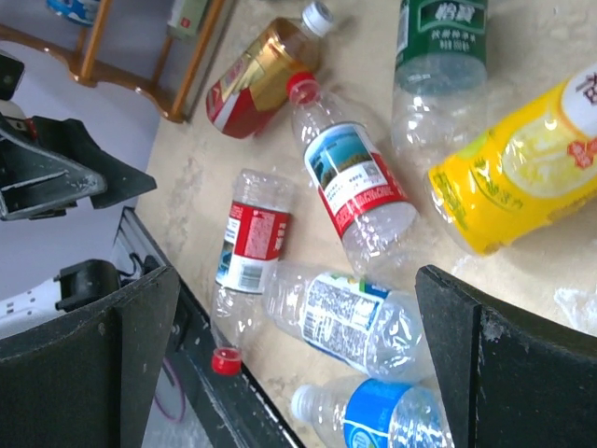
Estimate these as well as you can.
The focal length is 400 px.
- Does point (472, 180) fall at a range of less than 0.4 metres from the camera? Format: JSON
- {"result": true}
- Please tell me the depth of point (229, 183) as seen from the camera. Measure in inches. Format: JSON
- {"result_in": 22.2}
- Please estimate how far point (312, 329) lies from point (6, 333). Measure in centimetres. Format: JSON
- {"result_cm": 44.9}
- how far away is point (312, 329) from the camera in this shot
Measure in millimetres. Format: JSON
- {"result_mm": 315}
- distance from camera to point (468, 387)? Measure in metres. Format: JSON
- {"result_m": 0.103}
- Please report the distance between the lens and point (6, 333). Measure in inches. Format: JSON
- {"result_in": 20.5}
